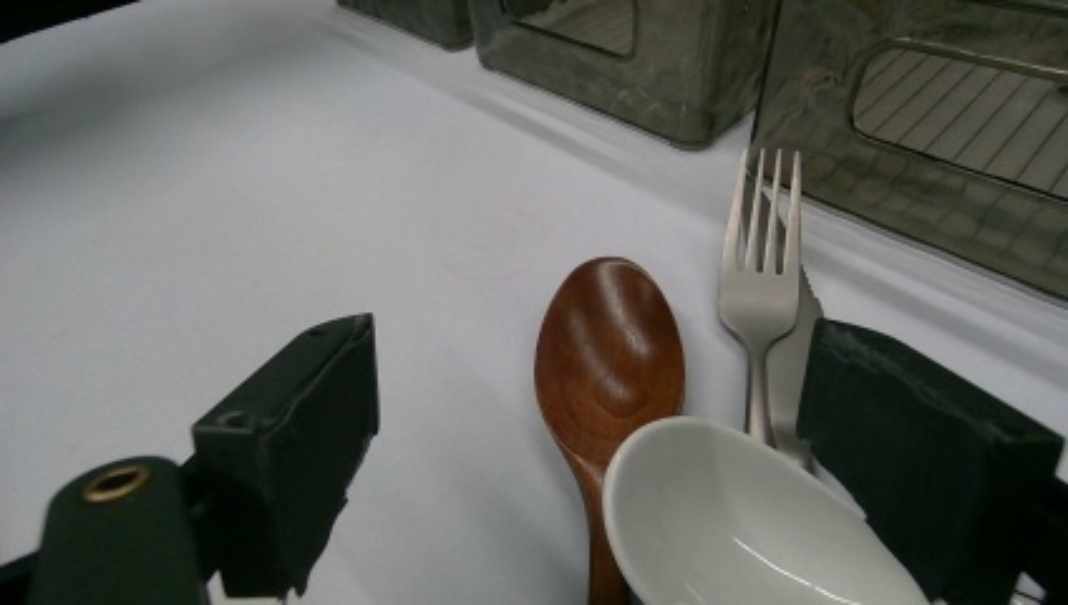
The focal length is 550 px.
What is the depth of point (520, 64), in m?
0.277
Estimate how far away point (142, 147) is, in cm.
28.8
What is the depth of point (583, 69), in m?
0.245
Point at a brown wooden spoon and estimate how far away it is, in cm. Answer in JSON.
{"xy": [610, 369], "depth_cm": 14.7}
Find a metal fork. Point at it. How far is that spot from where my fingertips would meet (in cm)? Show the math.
Where the fingertips would meet: at (576, 345), depth ≈ 11.2 cm
Metal fork: at (759, 276), depth ≈ 17.0 cm
Ahead = object depth − fingertip depth = 17.0 − 11.2 = 5.8 cm
Right of the fingertips ≈ 6.2 cm
Down from the fingertips ≈ -1.7 cm
Straight-line distance = √(ahead² + right² + down²) = √(5.8² + 6.2² + (-1.7)²) = 8.7 cm
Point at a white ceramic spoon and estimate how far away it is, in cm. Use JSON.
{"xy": [731, 533], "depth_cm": 11.1}
